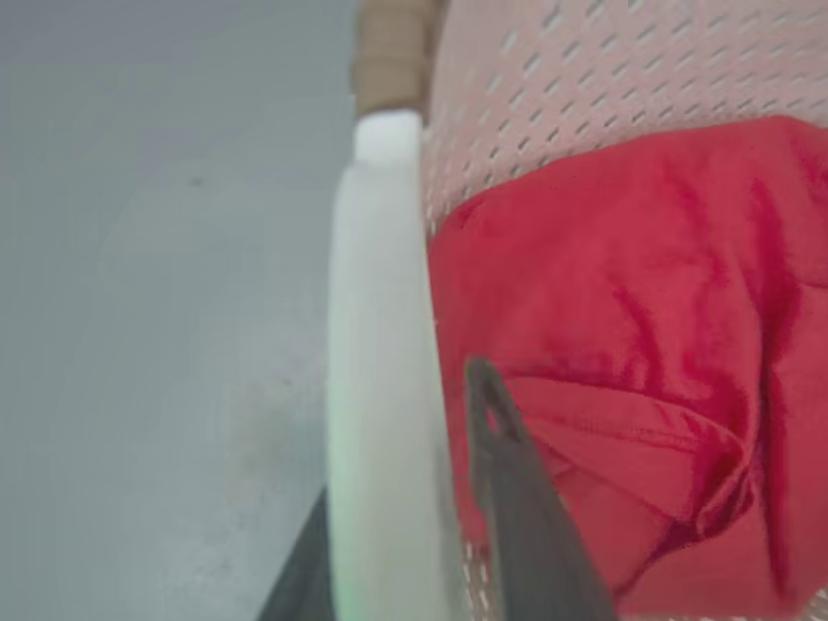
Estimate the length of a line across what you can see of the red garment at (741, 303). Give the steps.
Real size ≈ 20.2 cm
Edge pixels: (716, 127), (787, 613)
Apparent size = √((787 − 716)² + (613 − 127)²) = 491 px
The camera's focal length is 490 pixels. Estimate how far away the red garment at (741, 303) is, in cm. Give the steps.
Depth = focal length × real size ÷ apparent size = 490 × 20.2 ÷ 491 = 20.2 cm
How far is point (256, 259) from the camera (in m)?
0.236
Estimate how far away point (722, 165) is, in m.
0.206
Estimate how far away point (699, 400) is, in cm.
19.3
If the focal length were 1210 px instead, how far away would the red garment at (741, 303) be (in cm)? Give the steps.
Depth = focal length × real size ÷ apparent size = 1210 × 20.2 ÷ 491 = 49.8 cm
